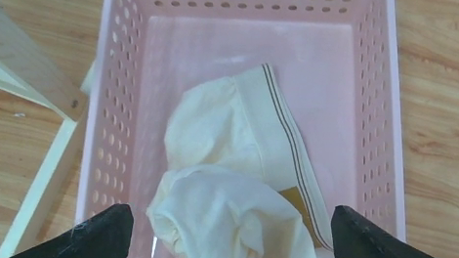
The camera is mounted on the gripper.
Input: Which side of the frame must the pink basket at column 192, row 28 be shifted toward so it is in line with the gripper?
1: right
2: left
Output: 1
Input: To put the cloth at column 238, row 217 at the pink basket at column 192, row 28, which way in the frame must it move? Select up or down.
1: down
2: up
Output: 2
